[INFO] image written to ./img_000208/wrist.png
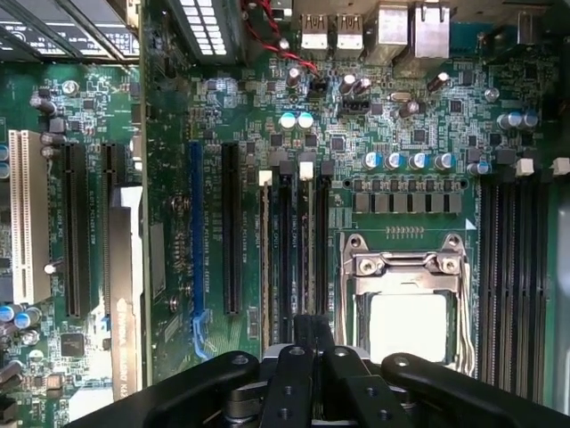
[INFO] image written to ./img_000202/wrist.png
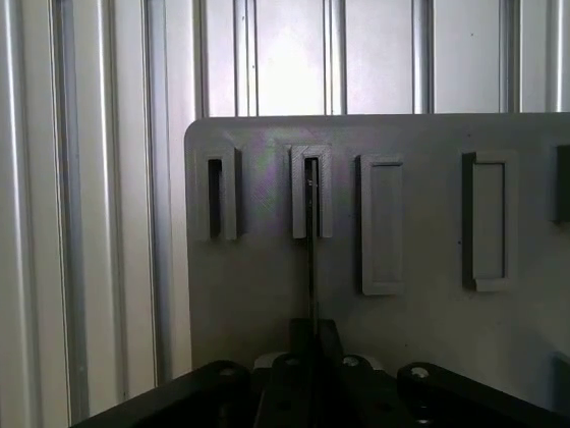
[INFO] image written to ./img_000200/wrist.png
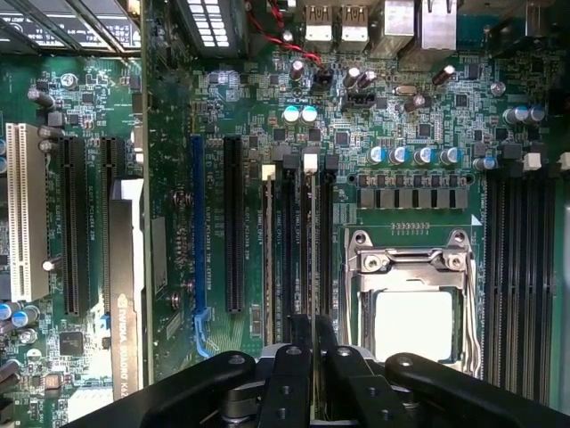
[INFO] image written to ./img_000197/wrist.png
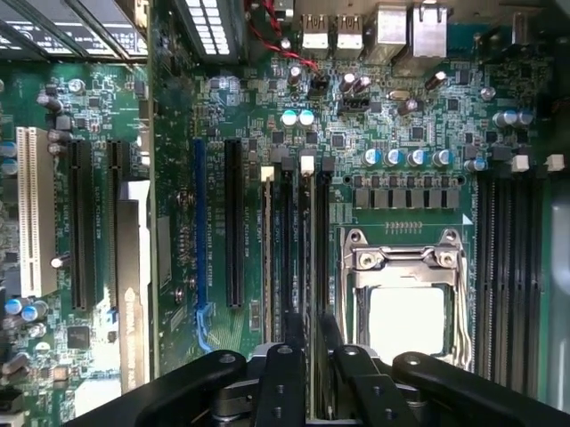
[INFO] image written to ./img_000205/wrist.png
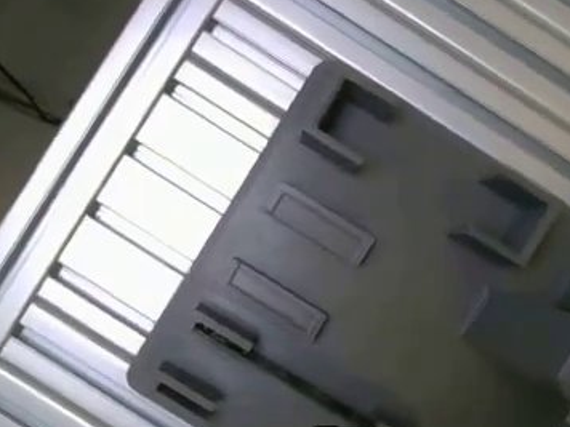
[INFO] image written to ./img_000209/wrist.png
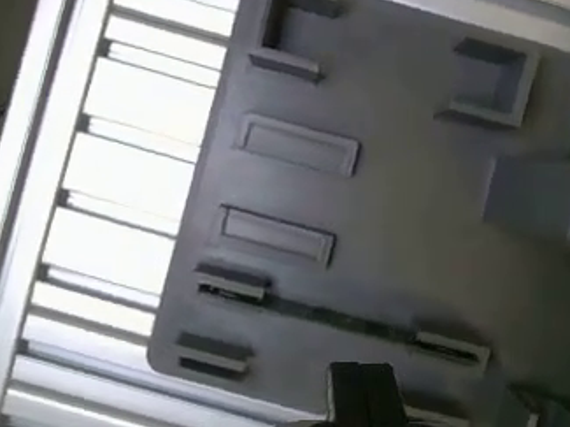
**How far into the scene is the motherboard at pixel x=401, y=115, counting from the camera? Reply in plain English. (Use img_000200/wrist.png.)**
From the lens, the motherboard at pixel x=401, y=115 is about 18.9 cm away.

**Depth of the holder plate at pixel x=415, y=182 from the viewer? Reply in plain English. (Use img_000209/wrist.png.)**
In camera coordinates, the holder plate at pixel x=415, y=182 has a depth of 34.1 cm.

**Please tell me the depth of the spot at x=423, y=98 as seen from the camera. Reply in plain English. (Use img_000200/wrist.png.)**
The image puts the spot at x=423, y=98 at a depth of 17.9 cm.

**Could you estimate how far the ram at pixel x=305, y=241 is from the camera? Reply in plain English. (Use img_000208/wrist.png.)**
The distance between the lens and the ram at pixel x=305, y=241 is 18.9 cm.

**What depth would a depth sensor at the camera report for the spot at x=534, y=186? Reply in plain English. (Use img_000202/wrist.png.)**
Along the camera's viewing axis, the spot at x=534, y=186 is 17.5 cm out.

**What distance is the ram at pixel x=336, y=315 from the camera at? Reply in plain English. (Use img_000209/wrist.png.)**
Seen from the camera, the ram at pixel x=336, y=315 lies at a depth of 34.7 cm.

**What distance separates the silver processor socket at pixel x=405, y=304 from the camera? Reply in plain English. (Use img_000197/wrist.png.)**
The depth at the silver processor socket at pixel x=405, y=304 is 19.5 cm.

